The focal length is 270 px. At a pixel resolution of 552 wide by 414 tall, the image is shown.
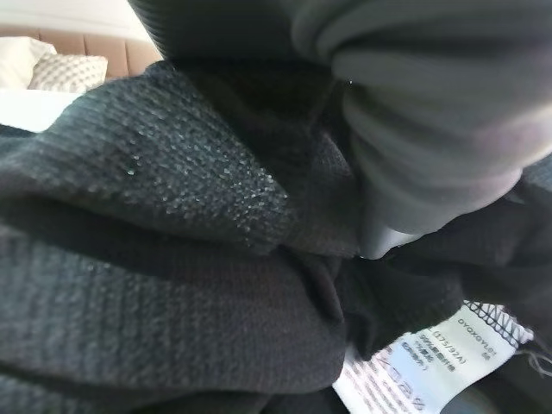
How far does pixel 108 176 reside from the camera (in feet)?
0.157

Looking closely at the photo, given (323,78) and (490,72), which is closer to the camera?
(490,72)

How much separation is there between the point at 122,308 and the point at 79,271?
0.010 m

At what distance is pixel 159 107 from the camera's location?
55 mm

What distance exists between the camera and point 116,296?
0.158ft

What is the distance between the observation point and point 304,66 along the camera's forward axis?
62mm

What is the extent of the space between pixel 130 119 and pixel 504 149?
0.069 m

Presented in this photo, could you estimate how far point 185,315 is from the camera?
51 mm

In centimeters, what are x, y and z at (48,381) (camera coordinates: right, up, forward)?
(-3.7, -2.5, 4.1)

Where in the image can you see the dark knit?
(172, 260)

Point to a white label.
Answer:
[423, 361]

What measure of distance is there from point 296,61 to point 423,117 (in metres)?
0.032

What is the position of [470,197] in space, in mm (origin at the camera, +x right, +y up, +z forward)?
(41, 6, 61)

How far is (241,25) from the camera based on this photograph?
0.056 meters

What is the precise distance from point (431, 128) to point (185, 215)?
0.048 m

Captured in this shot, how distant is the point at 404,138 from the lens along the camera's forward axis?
52mm

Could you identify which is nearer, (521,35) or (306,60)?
(521,35)

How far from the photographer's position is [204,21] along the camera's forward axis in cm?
5.6
